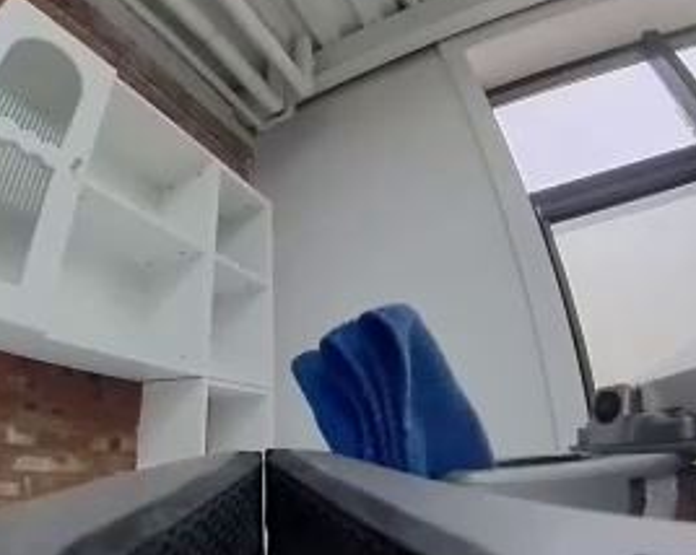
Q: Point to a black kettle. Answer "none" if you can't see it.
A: none
